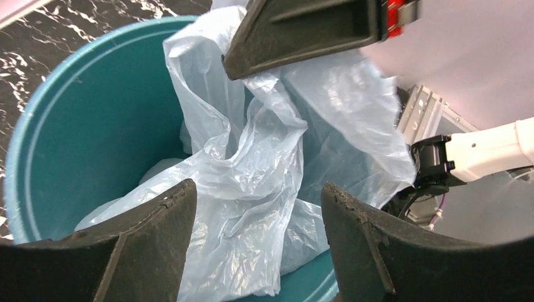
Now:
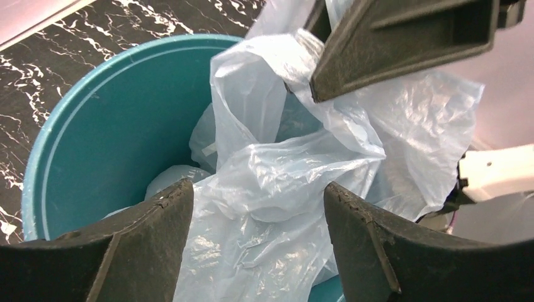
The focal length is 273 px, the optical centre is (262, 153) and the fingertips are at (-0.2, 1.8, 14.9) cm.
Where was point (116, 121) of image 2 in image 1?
[101, 106]
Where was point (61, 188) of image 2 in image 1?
[47, 176]
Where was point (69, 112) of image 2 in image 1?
[51, 96]
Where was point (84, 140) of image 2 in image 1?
[68, 126]
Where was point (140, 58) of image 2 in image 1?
[123, 41]
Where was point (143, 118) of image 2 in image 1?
[130, 104]
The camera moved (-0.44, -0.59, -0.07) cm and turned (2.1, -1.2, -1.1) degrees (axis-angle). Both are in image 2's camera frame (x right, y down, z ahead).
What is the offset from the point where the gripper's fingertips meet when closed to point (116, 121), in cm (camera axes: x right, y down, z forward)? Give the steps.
Same point in image 1: (101, 106)
Lens distortion: small
Corrected for the turn = (101, 106) rotated by (-2.1, 1.2, 1.1) degrees = (110, 114)
Parallax in y = 114 - 121 = -7 px, too small to triangulate
Depth: about 22.8 cm
Right of the camera = (x - centre x) * depth / focal length = (116 - 262) * 22.8 / 273 = -12.2 cm
Down from the camera = (y - centre y) * depth / focal length = (121 - 153) * 22.8 / 273 = -2.7 cm
Offset = (right, down, depth) - fingertips = (-12.2, -2.7, 22.8) - (-0.2, 1.8, 14.9) = (-12.0, -4.5, 7.9) cm
Between the fingers? no
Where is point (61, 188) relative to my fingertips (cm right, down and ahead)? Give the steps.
Same point in image 1: (47, 176)
Lens distortion: small
Corrected for the turn = (47, 176) rotated by (-2.1, 1.2, 1.1) degrees = (55, 182)
Parallax in x = 55 - 61 = -6 px, too small to triangulate
Depth: about 17.8 cm
Right of the camera: about -13.3 cm
Down from the camera: about 2.3 cm
Offset = (right, down, depth) - fingertips = (-13.3, 2.3, 17.8) - (-0.2, 1.8, 14.9) = (-13.1, 0.5, 2.9) cm
Between the fingers? no
